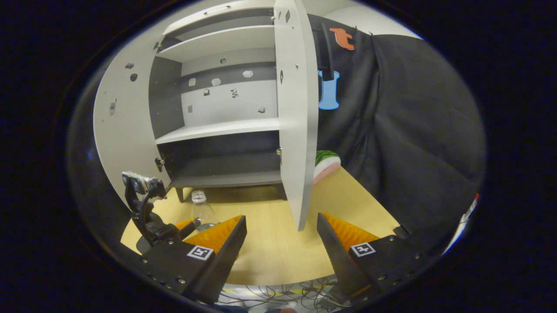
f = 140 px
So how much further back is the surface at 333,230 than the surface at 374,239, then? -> 3.0 cm
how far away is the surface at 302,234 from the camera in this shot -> 38.7 cm
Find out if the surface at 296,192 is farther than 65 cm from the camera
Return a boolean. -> false
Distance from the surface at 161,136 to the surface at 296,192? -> 55.6 cm
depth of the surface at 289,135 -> 28.7 cm
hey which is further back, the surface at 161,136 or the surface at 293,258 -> the surface at 161,136
